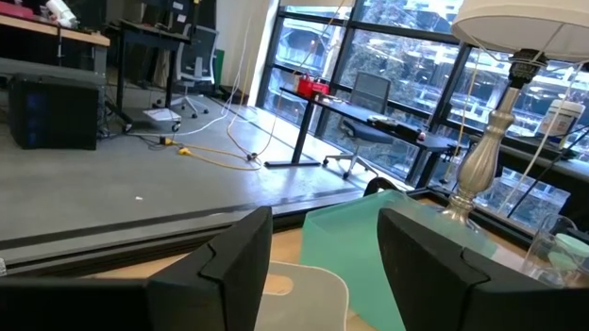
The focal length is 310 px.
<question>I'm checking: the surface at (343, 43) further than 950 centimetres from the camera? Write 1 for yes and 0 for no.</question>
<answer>0</answer>
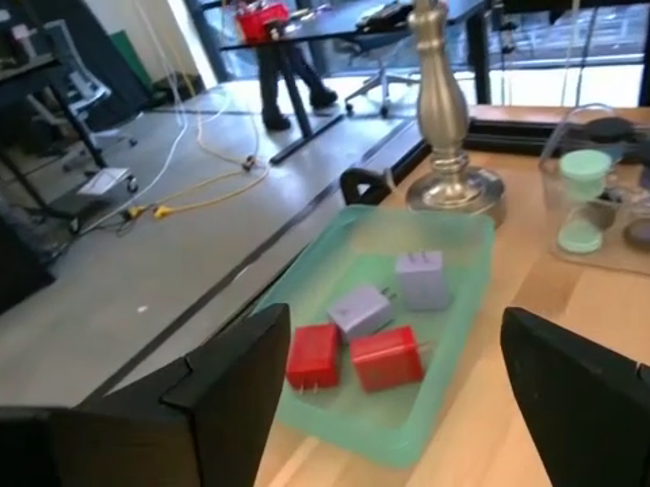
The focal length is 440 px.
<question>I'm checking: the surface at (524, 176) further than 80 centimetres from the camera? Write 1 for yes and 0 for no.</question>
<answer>0</answer>
